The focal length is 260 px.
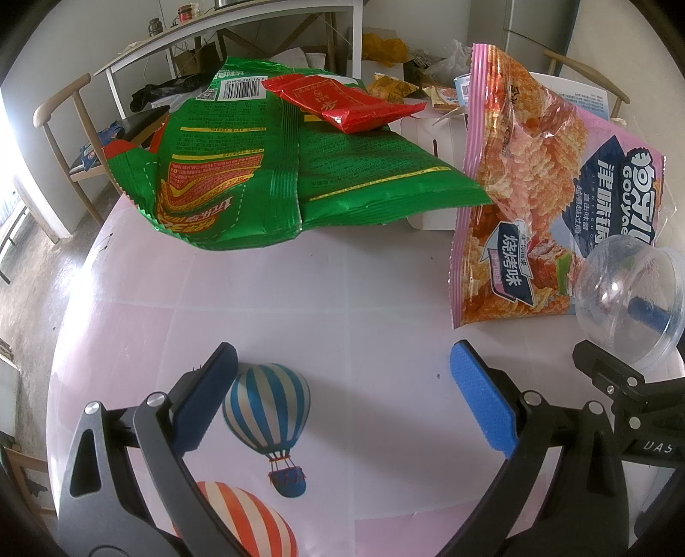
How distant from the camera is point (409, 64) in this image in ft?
4.392

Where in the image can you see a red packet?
[343,103]

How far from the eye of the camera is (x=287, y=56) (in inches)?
42.19

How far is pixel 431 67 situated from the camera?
3.838 ft

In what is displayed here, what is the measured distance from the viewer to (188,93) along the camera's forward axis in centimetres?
86.3

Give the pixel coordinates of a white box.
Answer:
(428,133)

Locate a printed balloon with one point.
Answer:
[268, 407]

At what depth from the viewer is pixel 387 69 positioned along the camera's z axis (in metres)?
1.333

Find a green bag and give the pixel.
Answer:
(278, 172)

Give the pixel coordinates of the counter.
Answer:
(343,300)
